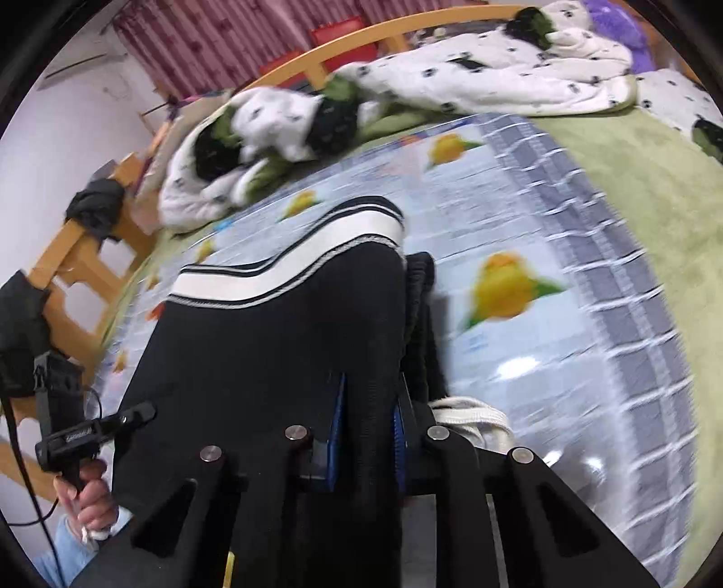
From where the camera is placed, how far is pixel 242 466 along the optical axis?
2.44 inches

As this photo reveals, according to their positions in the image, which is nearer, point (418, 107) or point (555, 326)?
point (555, 326)

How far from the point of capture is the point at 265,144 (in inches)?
17.75

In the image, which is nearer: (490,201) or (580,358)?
(580,358)

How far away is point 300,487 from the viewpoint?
0.06 meters

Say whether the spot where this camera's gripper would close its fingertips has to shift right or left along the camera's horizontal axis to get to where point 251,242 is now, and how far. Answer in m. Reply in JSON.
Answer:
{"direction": "left", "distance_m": 0.188}

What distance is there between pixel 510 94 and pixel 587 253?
1.210 ft

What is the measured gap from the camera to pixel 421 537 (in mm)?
122

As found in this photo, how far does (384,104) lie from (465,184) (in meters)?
0.34

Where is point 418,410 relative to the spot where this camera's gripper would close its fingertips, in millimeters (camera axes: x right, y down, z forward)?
(17, -1, -37)

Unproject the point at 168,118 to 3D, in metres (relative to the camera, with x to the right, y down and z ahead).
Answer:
(-0.522, -0.499, 0.462)

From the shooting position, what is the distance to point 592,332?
145 millimetres

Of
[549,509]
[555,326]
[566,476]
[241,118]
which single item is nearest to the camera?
[549,509]

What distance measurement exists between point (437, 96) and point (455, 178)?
0.808 ft

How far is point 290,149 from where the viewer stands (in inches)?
16.74

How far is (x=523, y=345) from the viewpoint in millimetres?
167

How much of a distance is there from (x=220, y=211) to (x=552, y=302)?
659mm

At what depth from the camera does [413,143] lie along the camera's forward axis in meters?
0.36

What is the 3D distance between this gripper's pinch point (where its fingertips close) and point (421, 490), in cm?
6.7

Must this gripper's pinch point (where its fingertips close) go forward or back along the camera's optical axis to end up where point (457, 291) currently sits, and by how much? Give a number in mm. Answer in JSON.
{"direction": "forward", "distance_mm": 87}

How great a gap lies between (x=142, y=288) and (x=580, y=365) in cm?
90.6

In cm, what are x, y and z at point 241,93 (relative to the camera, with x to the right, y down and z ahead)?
(-25.8, -44.2, 40.3)

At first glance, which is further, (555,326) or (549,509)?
(555,326)

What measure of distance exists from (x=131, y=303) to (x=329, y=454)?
87.4 centimetres

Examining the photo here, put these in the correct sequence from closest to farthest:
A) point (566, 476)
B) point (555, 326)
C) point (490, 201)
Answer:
1. point (566, 476)
2. point (555, 326)
3. point (490, 201)

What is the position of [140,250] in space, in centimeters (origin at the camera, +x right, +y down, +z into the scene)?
(-91.5, -23.6, 83.6)

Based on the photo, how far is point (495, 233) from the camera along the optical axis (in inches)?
9.12
